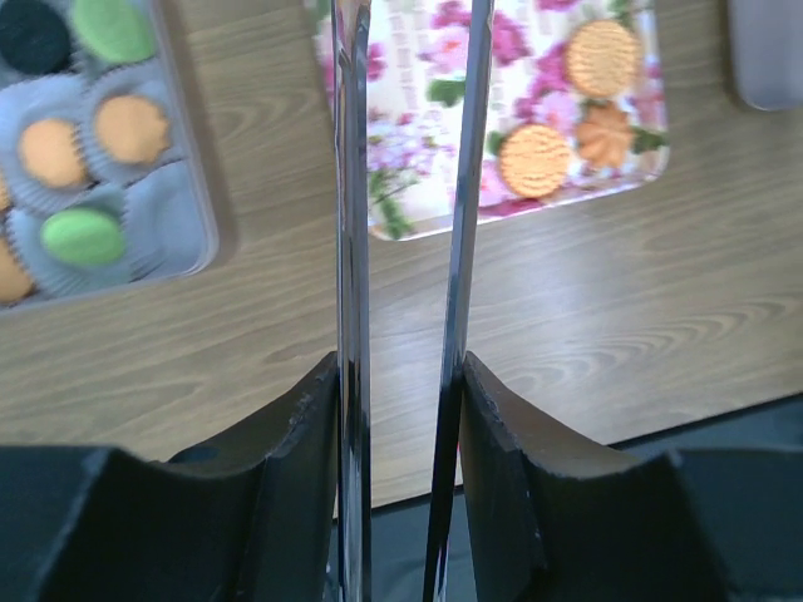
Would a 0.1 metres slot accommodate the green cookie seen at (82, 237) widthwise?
yep
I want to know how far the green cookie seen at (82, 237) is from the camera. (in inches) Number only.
11.9
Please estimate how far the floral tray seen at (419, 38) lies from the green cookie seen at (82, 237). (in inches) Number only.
9.8
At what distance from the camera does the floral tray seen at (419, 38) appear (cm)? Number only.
31.7
